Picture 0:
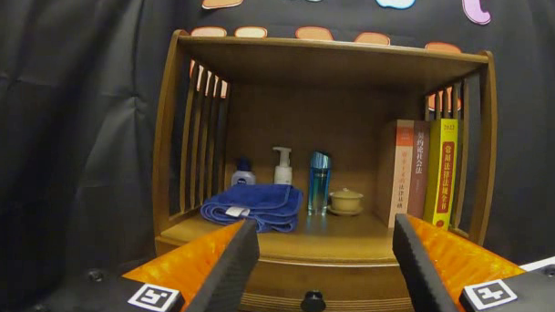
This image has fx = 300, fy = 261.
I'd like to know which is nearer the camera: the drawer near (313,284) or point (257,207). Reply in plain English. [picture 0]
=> When the drawer near (313,284) and point (257,207) are compared by distance to the camera, the closer is the drawer near (313,284).
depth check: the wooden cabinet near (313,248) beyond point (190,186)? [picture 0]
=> nope
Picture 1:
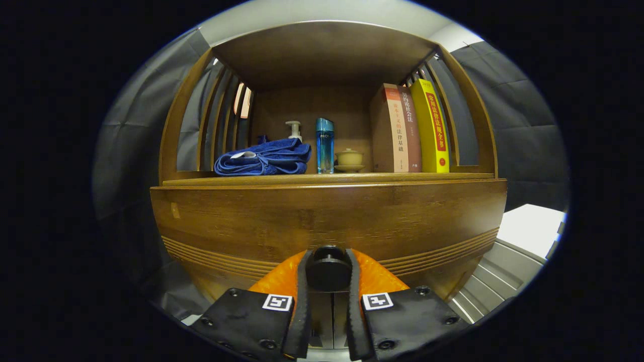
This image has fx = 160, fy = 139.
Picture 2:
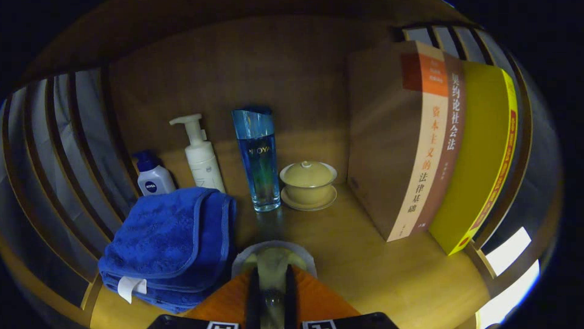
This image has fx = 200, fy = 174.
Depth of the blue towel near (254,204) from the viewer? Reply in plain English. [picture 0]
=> Relative to the camera, the blue towel near (254,204) sits at a depth of 630 millimetres.
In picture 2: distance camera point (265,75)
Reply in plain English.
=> The distance between the lens and point (265,75) is 292 millimetres.
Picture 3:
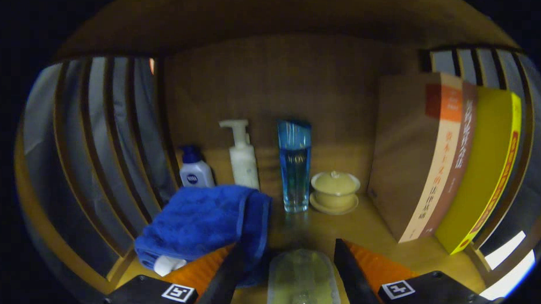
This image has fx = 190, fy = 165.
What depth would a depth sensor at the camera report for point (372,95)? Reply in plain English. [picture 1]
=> The depth of point (372,95) is 523 millimetres.
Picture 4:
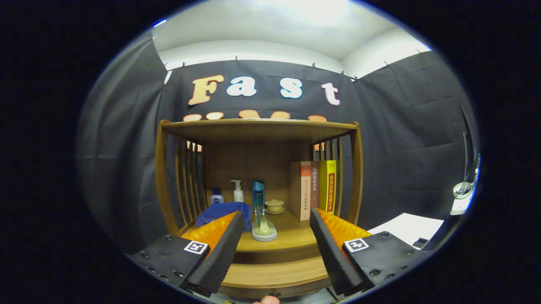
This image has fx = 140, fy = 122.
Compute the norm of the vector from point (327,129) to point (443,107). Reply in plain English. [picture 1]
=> Point (327,129) and point (443,107) sit about 342 millimetres from each other.
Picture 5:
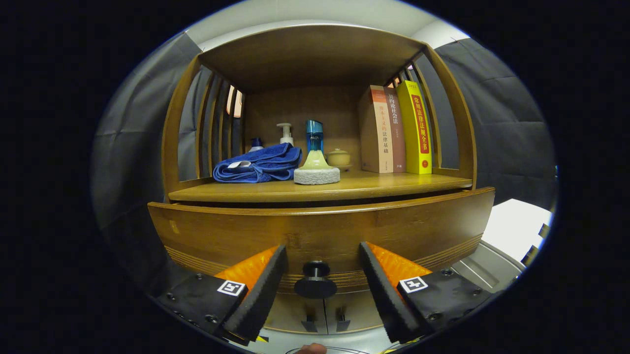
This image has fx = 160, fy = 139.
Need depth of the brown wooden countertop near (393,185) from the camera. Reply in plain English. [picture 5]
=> The photo places the brown wooden countertop near (393,185) at a depth of 212 millimetres.
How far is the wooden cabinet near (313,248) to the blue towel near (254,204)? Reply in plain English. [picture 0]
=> Going straight from the wooden cabinet near (313,248) to the blue towel near (254,204) covers 170 millimetres.
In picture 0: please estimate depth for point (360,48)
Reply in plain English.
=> Measured from the camera, point (360,48) is 463 millimetres away.
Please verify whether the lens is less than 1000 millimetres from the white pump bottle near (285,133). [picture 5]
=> yep
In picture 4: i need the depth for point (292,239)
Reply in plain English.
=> Point (292,239) has a depth from the camera of 365 millimetres.
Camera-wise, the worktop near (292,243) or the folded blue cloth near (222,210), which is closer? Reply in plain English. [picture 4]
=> Looking at the worktop near (292,243) and the folded blue cloth near (222,210), the camera sits closer to the worktop.
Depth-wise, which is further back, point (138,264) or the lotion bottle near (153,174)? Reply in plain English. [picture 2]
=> Comparing the lotion bottle near (153,174) and point (138,264), the more distant object is the lotion bottle near (153,174).
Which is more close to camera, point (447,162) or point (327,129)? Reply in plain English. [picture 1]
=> Comparing point (447,162) and point (327,129), the smaller distance from the camera belongs to point (447,162).
